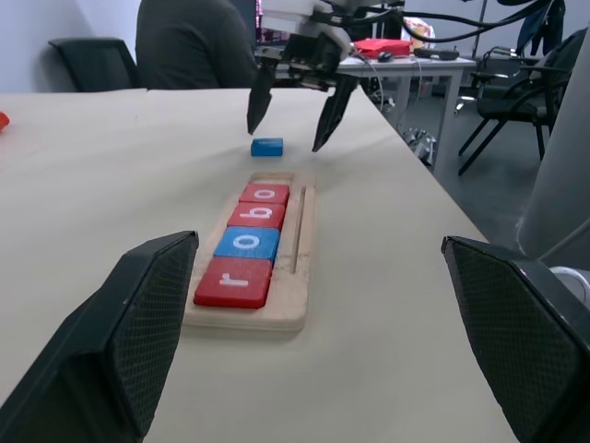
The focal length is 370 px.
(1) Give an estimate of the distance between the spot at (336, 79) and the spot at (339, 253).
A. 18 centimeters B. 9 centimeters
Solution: A
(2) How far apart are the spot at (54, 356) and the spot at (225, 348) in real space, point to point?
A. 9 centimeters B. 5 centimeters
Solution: A
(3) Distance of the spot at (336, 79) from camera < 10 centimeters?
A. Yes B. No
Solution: B
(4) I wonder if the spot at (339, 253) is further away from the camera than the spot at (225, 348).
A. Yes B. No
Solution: A
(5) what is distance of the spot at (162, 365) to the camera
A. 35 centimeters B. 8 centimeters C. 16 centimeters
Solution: B
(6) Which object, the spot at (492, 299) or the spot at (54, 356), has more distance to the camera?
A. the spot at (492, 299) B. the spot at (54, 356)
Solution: A
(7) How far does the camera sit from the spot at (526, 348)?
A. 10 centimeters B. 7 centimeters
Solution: B
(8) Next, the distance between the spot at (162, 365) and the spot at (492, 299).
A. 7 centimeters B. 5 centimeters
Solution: A
